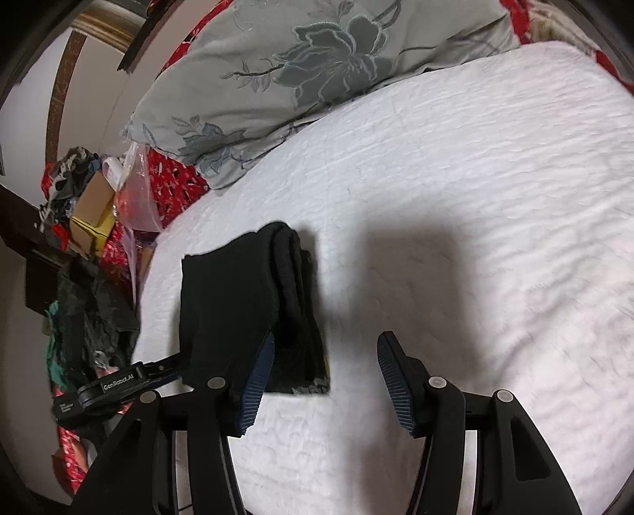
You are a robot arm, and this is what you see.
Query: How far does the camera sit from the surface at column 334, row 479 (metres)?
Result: 0.132 m
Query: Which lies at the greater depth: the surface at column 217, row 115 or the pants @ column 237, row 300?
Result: the surface at column 217, row 115
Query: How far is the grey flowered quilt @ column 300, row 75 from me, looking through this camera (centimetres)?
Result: 24.4 cm
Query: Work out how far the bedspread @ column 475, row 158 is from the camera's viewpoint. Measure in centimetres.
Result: 15.0 cm
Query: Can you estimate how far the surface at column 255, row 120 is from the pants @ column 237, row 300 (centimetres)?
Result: 29.7 cm
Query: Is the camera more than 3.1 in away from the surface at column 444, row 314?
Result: yes
